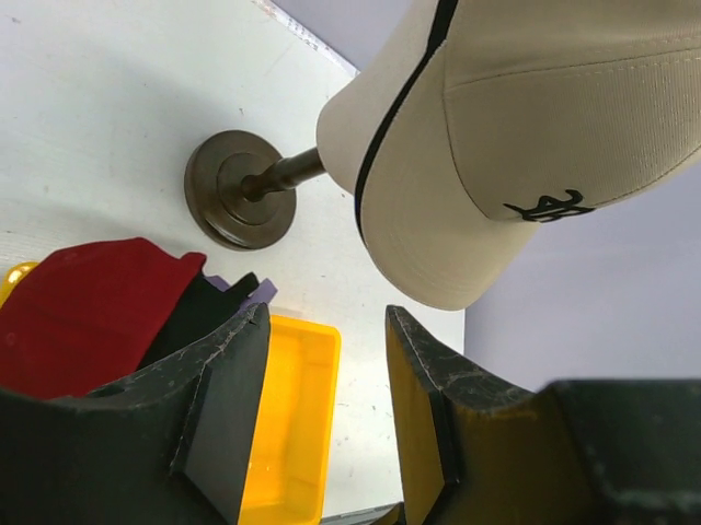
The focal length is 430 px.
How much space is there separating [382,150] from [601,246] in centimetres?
72.8

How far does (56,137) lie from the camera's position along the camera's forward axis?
42.0cm

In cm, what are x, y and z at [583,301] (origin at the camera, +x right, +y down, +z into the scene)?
(45.9, 6.6, 81.2)

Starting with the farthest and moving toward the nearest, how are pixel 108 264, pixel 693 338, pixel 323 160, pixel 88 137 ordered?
pixel 693 338 → pixel 88 137 → pixel 323 160 → pixel 108 264

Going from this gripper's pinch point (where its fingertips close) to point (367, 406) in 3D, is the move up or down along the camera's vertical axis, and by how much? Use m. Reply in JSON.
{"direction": "down", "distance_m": 0.207}

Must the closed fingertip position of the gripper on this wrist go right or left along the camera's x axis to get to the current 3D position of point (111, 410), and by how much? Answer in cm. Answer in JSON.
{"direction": "left", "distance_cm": 2.3}

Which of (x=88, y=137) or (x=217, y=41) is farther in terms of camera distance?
(x=217, y=41)

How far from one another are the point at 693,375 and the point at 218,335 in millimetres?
833

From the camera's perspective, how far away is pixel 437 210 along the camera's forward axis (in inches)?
10.64

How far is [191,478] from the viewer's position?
0.075 m

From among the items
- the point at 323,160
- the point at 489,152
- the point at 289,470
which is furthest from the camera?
the point at 289,470

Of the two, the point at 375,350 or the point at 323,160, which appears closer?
the point at 323,160

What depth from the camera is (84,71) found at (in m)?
0.444

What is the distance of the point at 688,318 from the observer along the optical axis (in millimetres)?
698

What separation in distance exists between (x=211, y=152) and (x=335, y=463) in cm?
46.5

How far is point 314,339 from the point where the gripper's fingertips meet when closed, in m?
0.431

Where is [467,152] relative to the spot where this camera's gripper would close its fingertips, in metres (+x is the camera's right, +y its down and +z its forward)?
(0.077, -0.082, 0.097)

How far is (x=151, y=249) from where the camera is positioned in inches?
13.11

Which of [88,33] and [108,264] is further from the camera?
[88,33]

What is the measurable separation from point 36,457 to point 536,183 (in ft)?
0.802

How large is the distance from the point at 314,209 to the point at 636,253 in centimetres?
59.0

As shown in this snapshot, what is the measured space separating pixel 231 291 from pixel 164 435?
0.978 feet

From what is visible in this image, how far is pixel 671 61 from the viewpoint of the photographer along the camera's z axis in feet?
0.586

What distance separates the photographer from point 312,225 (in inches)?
25.30

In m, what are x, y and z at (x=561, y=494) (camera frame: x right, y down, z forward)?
(0.019, 0.020, 0.037)

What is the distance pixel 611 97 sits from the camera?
191 millimetres

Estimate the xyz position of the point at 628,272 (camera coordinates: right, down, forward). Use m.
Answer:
(0.519, 0.012, 0.772)
